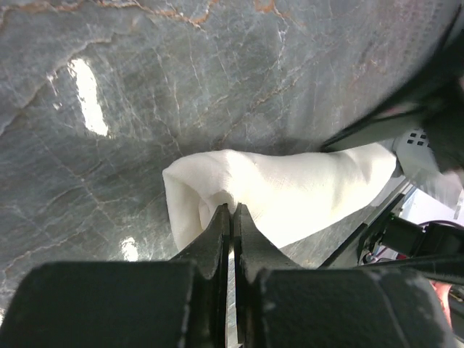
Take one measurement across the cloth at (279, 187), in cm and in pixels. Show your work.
Physical span ≈ 6.1 cm
Endpoints: (278, 156), (282, 245)
Span in pixels = √((282 − 278)² + (245 − 156)²) = 89 px
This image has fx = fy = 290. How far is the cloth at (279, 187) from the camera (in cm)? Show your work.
Depth = focal length × physical span ÷ span in pixels = 290 × 6.1 ÷ 89 = 19.9 cm
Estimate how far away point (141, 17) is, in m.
0.11
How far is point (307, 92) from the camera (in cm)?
21.2
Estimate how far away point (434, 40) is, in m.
0.40
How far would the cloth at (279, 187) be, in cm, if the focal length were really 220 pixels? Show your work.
Depth = focal length × physical span ÷ span in pixels = 220 × 6.1 ÷ 89 = 15.1 cm
